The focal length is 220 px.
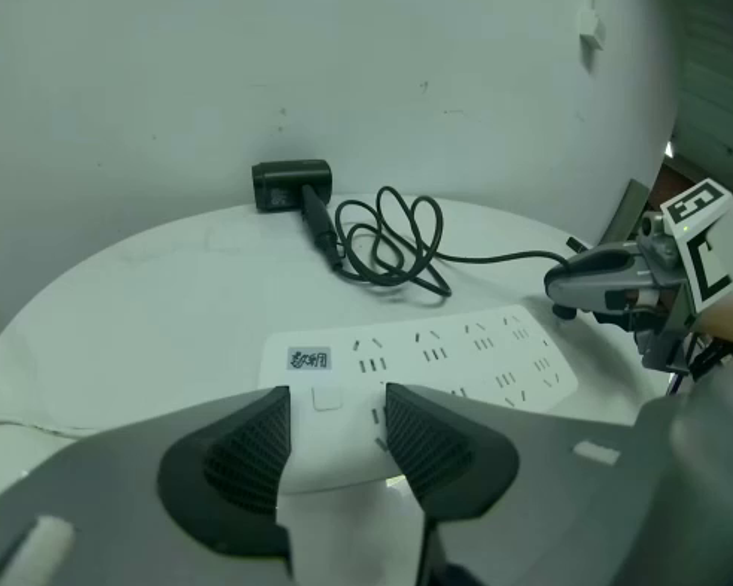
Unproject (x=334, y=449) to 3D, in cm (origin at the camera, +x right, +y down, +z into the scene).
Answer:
(-1.3, 7.5, 9.6)

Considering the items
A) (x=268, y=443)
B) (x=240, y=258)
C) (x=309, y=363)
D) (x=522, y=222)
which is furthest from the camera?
(x=522, y=222)

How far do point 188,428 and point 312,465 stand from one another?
0.062 meters

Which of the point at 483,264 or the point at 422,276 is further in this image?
the point at 483,264

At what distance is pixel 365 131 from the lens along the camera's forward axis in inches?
12.96

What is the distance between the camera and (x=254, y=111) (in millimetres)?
247

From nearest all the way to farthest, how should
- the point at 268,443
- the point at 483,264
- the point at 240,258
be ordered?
1. the point at 268,443
2. the point at 240,258
3. the point at 483,264

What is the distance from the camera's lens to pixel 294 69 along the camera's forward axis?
22.5 centimetres

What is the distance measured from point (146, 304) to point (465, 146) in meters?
0.582

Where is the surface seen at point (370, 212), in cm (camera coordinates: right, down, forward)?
(0.8, -13.0, 34.9)

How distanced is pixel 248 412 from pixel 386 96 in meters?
0.441

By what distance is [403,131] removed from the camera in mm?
348

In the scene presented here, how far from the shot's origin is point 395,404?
0.323 feet

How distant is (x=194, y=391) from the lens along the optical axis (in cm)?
12.2

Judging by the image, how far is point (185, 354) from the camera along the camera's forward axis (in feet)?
0.451

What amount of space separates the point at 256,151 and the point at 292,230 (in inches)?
6.33

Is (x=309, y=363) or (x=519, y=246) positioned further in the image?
(x=519, y=246)

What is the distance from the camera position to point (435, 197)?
46.2 centimetres

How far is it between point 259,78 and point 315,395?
396 millimetres

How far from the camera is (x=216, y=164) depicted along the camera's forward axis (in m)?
0.277

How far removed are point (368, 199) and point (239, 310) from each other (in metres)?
0.308

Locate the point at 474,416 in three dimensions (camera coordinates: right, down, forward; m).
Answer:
(0.036, 0.041, 0.068)
